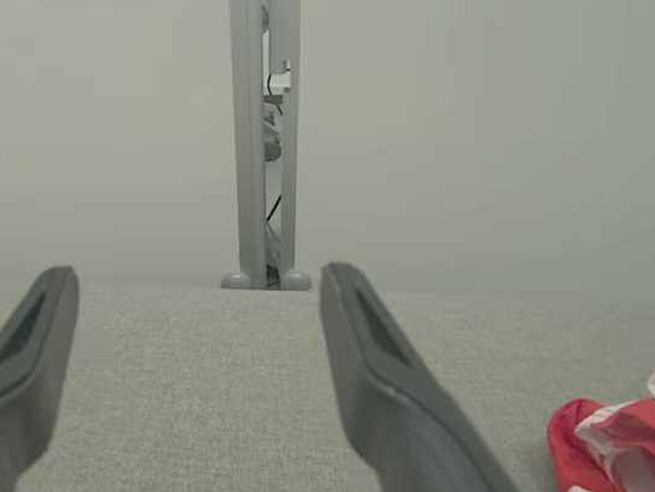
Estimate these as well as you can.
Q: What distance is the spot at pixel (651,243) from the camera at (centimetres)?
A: 75.6 cm
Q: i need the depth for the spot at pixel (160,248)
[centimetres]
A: 73.3 cm
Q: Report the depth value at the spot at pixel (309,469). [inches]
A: 11.1 in
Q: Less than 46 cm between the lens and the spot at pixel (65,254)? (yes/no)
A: No
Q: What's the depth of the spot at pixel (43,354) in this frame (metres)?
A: 0.080 m
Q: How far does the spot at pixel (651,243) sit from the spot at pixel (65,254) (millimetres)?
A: 687 mm
